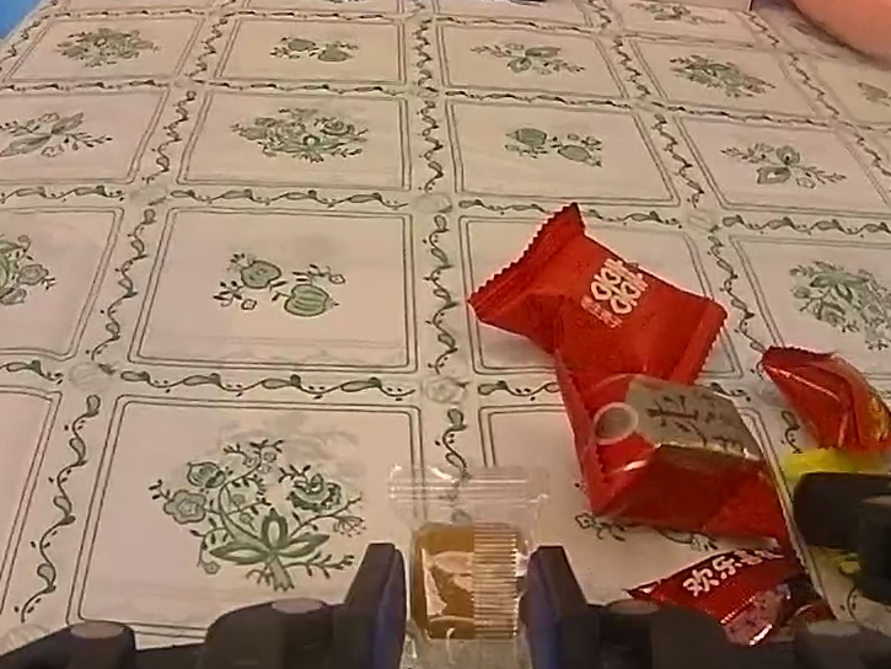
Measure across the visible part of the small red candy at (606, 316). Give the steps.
Real size ~ 6.3 cm
Edges: (520, 257), (694, 377)
Size in pixels = sqrt((694 - 520)**2 + (377 - 257)**2) = 211 px
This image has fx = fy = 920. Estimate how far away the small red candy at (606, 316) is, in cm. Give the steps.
Distance from the camera = focal length * real size / size in pixels = 920 * 6.3 / 211 = 27.5 cm
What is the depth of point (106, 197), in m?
0.314
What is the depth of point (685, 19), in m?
0.507
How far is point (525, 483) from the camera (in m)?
0.242
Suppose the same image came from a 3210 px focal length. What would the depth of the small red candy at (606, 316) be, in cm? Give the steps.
Distance from the camera = focal length * real size / size in pixels = 3210 * 6.3 / 211 = 95.8 cm
